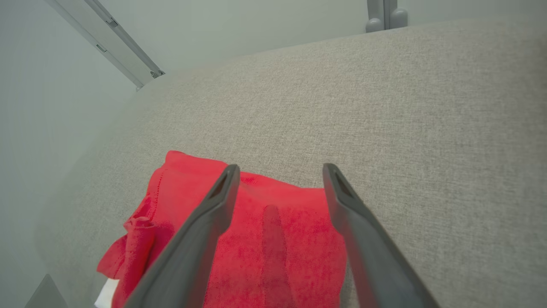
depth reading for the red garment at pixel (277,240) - 14.1 cm
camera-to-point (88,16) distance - 76.3 cm
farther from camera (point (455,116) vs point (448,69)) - Point (448,69)
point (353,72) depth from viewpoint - 23.4 cm
